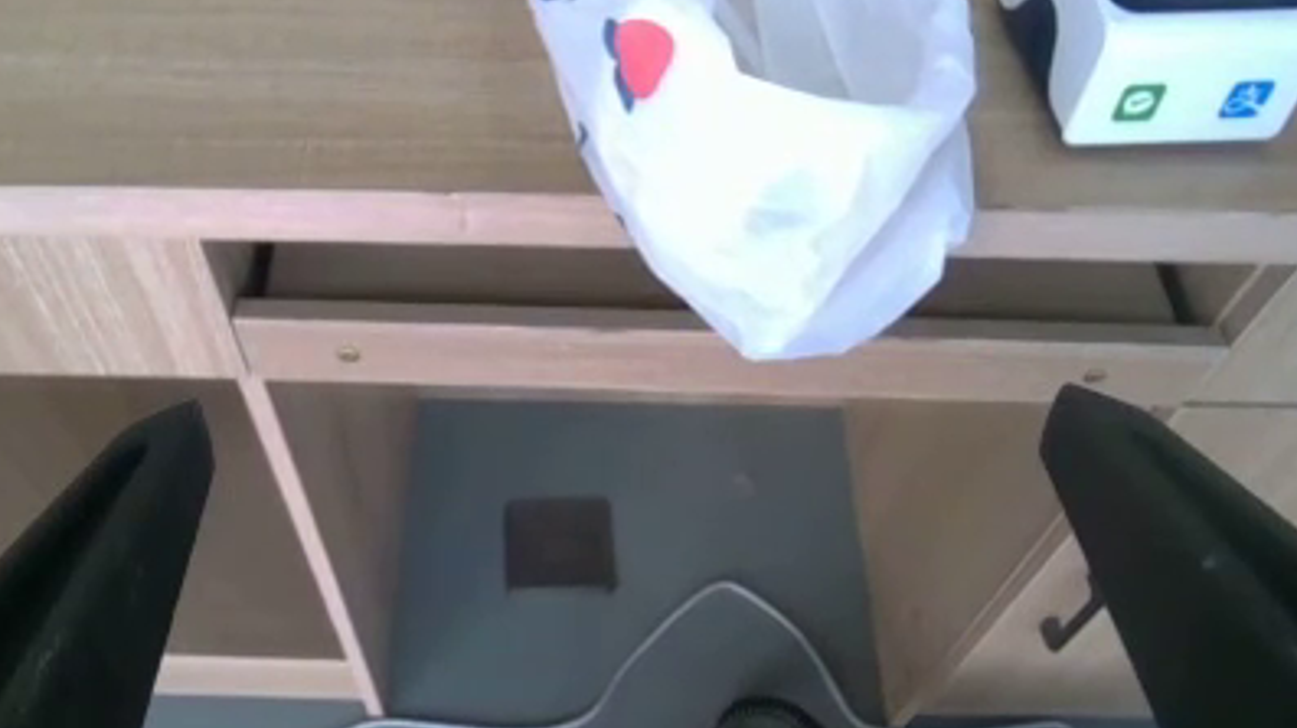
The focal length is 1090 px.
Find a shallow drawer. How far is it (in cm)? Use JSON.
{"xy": [455, 311], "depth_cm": 53.3}
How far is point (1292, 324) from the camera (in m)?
0.509
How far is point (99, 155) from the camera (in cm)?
45.2
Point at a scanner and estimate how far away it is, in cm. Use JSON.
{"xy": [1161, 1], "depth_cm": 41.6}
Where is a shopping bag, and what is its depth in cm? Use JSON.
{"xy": [766, 112], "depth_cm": 32.7}
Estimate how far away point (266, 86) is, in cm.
47.6
